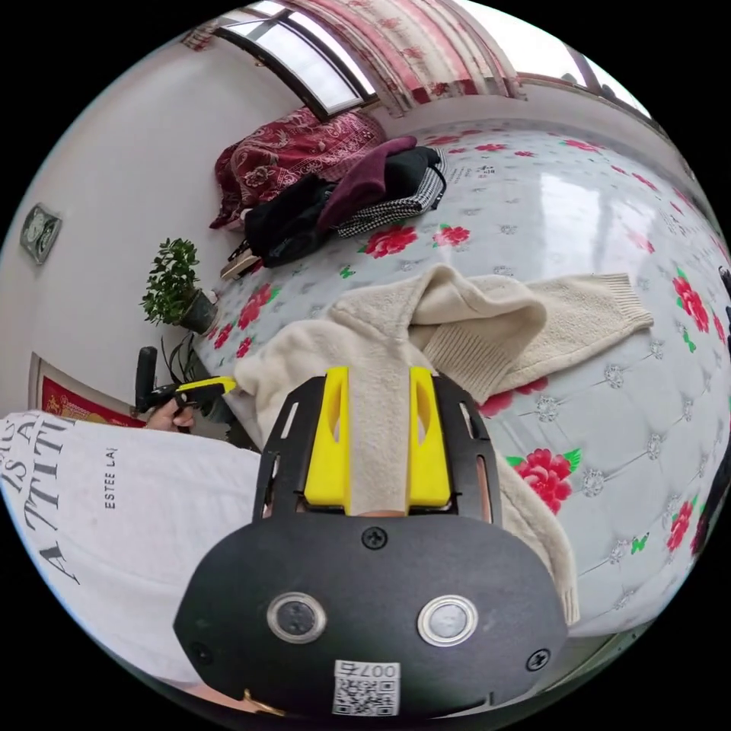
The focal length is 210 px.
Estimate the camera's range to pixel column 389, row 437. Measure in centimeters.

26.2 cm, roughly.

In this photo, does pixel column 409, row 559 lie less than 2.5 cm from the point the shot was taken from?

no

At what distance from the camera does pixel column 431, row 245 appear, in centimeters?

Roughly 40.0 cm.

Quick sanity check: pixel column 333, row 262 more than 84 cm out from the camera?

no

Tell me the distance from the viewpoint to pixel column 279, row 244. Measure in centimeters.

Pixel column 279, row 244 sits about 61.7 cm away.

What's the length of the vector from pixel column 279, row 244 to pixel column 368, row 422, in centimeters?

Best guess: 67.9 cm.

